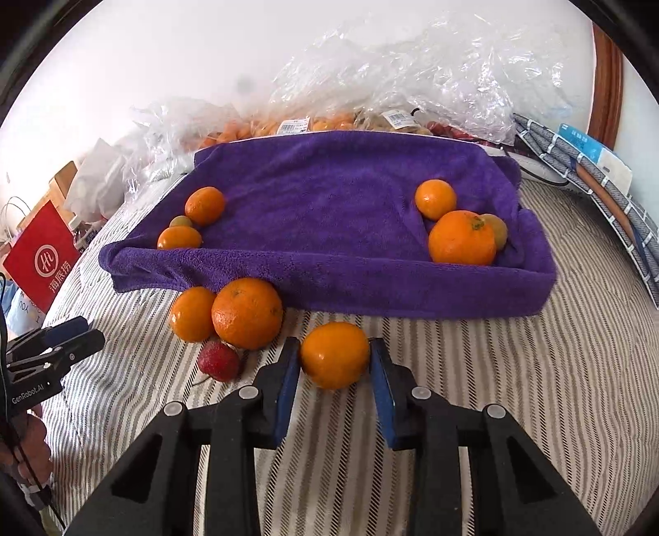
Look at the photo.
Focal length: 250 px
Does the smaller orange at <192, 314> appear closer to the camera than the lone orange at <335, 355> in this picture? Write 1 for yes and 0 for no.
0
Does the purple towel at <330, 215> appear closer to the camera than the small red fruit at <218, 361> in this picture? Write 1 for yes and 0 for no.
0
Does the point at <224, 208> appear closer to the camera than the large stemmed orange at <462, 238> in this picture? Write 1 for yes and 0 for no.
0
Does the striped bedcover at <515, 392> appear closer to the camera than the point at <427, 91> in this picture? Write 1 for yes and 0 for no.
1
Does the point at <143, 391> appear closer to the camera than the point at <263, 384> in this picture? Write 1 for yes and 0 for no.
0
Does the point at <180, 191> appear closer to the camera than the point at <274, 420> in this picture? Write 1 for yes and 0 for no.
0
If you measured straight from the striped bedcover at <515, 392> to the lone orange at <335, 355> with a ruler, what would you get? Reply in plain English.
The distance separating the striped bedcover at <515, 392> and the lone orange at <335, 355> is roughly 4.1 in.
